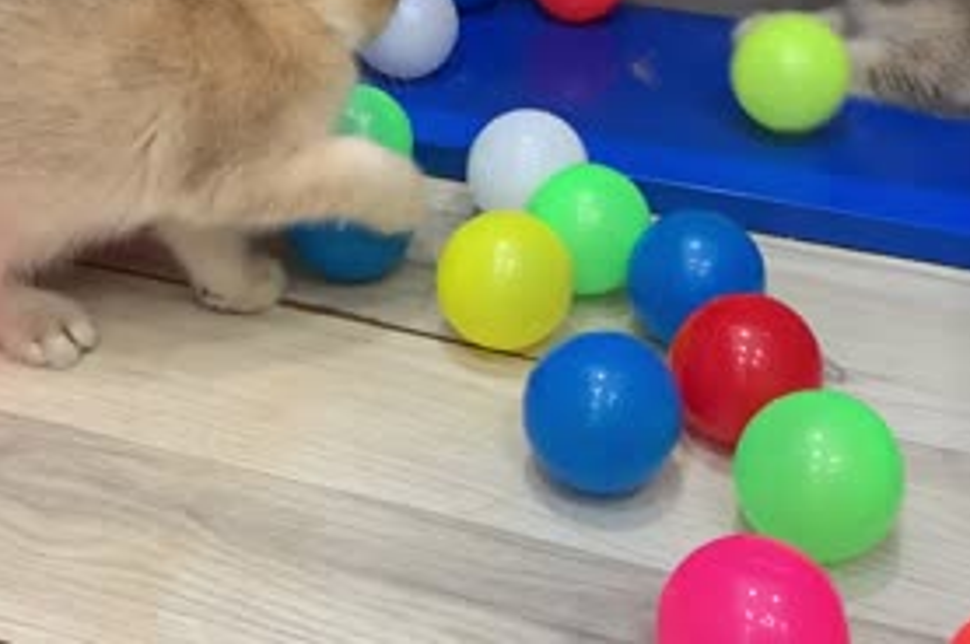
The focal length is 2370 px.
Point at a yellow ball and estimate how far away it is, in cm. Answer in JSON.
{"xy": [506, 281], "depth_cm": 93.1}
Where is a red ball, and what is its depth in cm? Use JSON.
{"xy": [740, 362], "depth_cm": 88.5}
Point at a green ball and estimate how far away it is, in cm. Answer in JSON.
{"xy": [821, 474], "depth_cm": 82.5}
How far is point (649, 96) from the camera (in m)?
1.174
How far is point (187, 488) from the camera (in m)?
0.886
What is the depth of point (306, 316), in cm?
99.6
